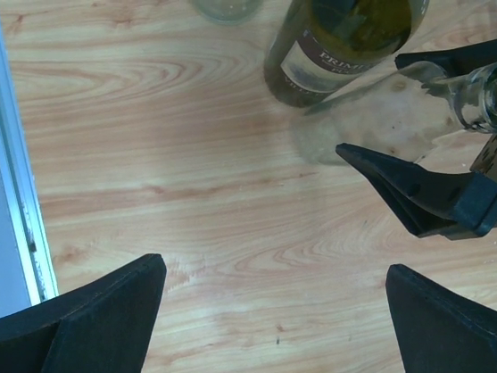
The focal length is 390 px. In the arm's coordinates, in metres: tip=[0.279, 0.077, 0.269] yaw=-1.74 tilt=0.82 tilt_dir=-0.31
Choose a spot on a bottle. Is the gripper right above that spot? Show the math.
Bottle: pixel (406, 127)
Going straight down, the gripper lands at: (239, 220)
Gap right in the image ≈ 0.080 m
Gap up in the image ≈ 0.065 m
Image right, in the arm's axes = (cos(yaw), sin(yaw)) = (cos(-1.74), sin(-1.74)) = (-0.168, -0.986)
Image up, in the arm's axes = (-sin(yaw), cos(yaw)) = (0.986, -0.168)
Move = gap right × image right + gap up × image up = 0.080 × (-0.168, -0.986) + 0.065 × (0.986, -0.168) = (0.051, -0.090) m
New position = tip + move = (0.279, 0.077) + (0.051, -0.090) = (0.330, -0.013) m
Distance to move = √(0.051² + (-0.090)²) = 0.103 m
Lined up (within 0.02 m)? 0.103 ≥ 0.02, so no
